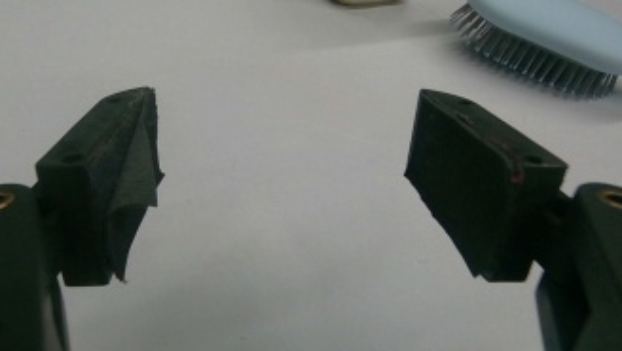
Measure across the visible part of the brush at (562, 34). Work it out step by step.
Actual size ≈ 6.0 cm
Edge pixels: (544, 84), (576, 1)
Size in pixels = sqrt((576 - 544)^2 + (84 - 1)^2) = 89 px
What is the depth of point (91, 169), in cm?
7.3
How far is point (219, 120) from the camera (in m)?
0.209
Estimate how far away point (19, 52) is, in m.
0.231
